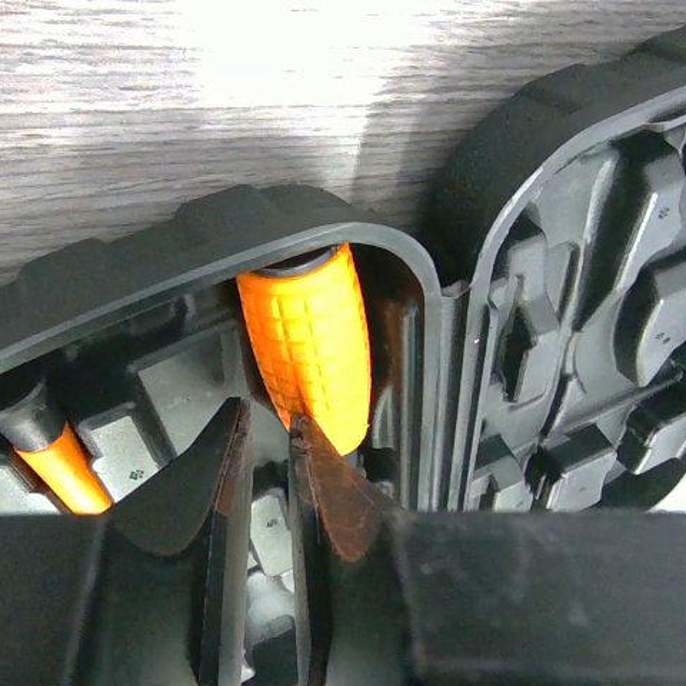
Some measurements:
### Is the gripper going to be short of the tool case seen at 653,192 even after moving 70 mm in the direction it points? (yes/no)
no

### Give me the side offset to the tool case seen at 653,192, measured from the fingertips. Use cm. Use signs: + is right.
10.2

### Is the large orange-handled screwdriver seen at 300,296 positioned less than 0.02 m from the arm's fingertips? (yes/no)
no

